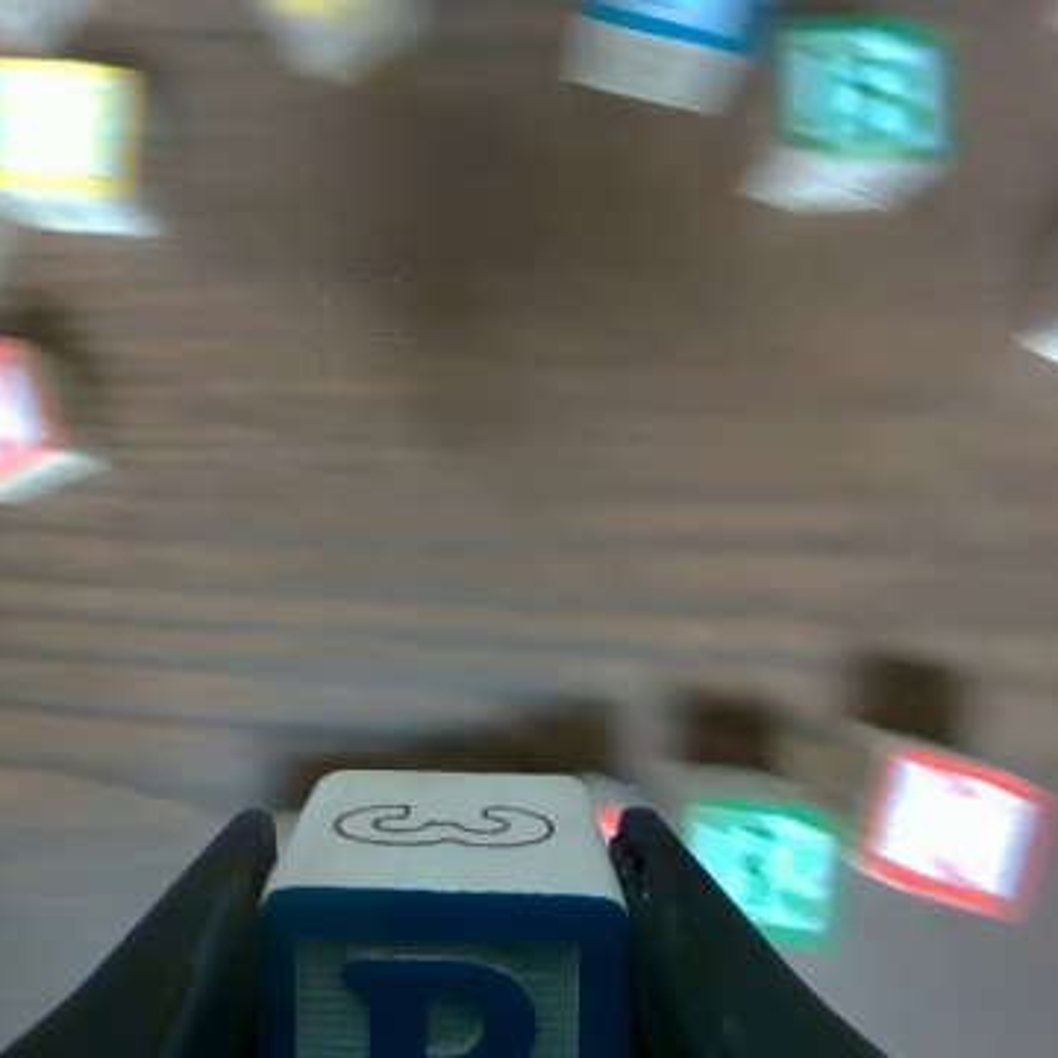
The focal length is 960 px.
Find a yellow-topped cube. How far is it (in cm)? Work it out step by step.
Location: (48, 107)
Endpoints: (57, 228), (64, 61)
Size in pixels = √((64 − 57)² + (228 − 61)²) = 167 px
Real size ≈ 3.7 cm
Distance = focal length × real size ÷ size in pixels = 960 × 3.7 ÷ 167 = 21.3 cm
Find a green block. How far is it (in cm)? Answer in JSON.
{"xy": [865, 98], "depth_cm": 20.8}
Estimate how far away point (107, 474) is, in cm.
24.4
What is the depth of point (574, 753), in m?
0.24
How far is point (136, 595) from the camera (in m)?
0.24
